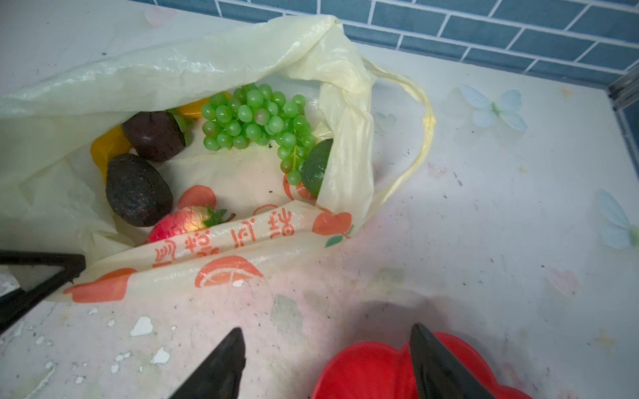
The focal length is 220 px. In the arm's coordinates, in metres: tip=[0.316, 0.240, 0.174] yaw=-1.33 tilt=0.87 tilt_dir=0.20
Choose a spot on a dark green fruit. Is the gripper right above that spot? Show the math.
Dark green fruit: at (316, 166)
Where the gripper would land: (315, 318)
Offset right in the picture ≈ -0.003 m
Offset up in the picture ≈ 0.148 m
Picture right, in the arm's axes = (cos(yaw), sin(yaw)) = (cos(-1.33), sin(-1.33)) = (0.238, -0.971)
Picture up, in the arm's axes = (-sin(yaw), cos(yaw)) = (0.971, 0.238)
Move = offset right × picture right + offset up × picture up = -0.003 × (0.238, -0.971) + 0.148 × (0.971, 0.238) = (0.143, 0.038) m
Goal = tip + move = (0.316, 0.240) + (0.143, 0.038) = (0.459, 0.278) m
Length of the move = √(0.143² + 0.038²) = 0.148 m
Lined up (within 0.02 m)? 0.148 ≥ 0.02, so no
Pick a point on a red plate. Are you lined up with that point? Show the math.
Red plate: at (373, 377)
Where the gripper would land: (315, 318)
Offset right in the picture ≈ 0.053 m
Offset up in the picture ≈ -0.044 m
Picture right, in the arm's axes = (cos(yaw), sin(yaw)) = (cos(-1.33), sin(-1.33)) = (0.238, -0.971)
Picture up, in the arm's axes = (-sin(yaw), cos(yaw)) = (0.971, 0.238)
Move = offset right × picture right + offset up × picture up = 0.053 × (0.238, -0.971) + (-0.044) × (0.971, 0.238) = (-0.030, -0.062) m
Goal = tip + move = (0.316, 0.240) + (-0.030, -0.062) = (0.286, 0.178) m
Length of the move = √((-0.030)² + (-0.062)²) = 0.069 m
Lined up (within 0.02 m)? 0.069 ≥ 0.02, so no
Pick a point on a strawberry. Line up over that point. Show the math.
Strawberry: at (180, 221)
Where the gripper would land: (315, 318)
Offset right in the picture ≈ -0.136 m
Offset up in the picture ≈ 0.081 m
Picture right, in the arm's axes = (cos(yaw), sin(yaw)) = (cos(-1.33), sin(-1.33)) = (0.238, -0.971)
Picture up, in the arm's axes = (-sin(yaw), cos(yaw)) = (0.971, 0.238)
Move = offset right × picture right + offset up × picture up = -0.136 × (0.238, -0.971) + 0.081 × (0.971, 0.238) = (0.046, 0.151) m
Goal = tip + move = (0.316, 0.240) + (0.046, 0.151) = (0.362, 0.391) m
Length of the move = √(0.046² + 0.151²) = 0.158 m
Lined up already (within 0.02 m)? 0.158 ≥ 0.02, so no
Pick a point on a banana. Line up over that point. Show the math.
Banana: at (111, 145)
Where the gripper would land: (315, 318)
Offset right in the picture ≈ -0.245 m
Offset up in the picture ≈ 0.170 m
Picture right, in the arm's axes = (cos(yaw), sin(yaw)) = (cos(-1.33), sin(-1.33)) = (0.238, -0.971)
Picture up, in the arm's axes = (-sin(yaw), cos(yaw)) = (0.971, 0.238)
Move = offset right × picture right + offset up × picture up = -0.245 × (0.238, -0.971) + 0.170 × (0.971, 0.238) = (0.107, 0.278) m
Goal = tip + move = (0.316, 0.240) + (0.107, 0.278) = (0.423, 0.518) m
Length of the move = √(0.107² + 0.278²) = 0.298 m
Lined up already (within 0.02 m)? 0.298 ≥ 0.02, so no
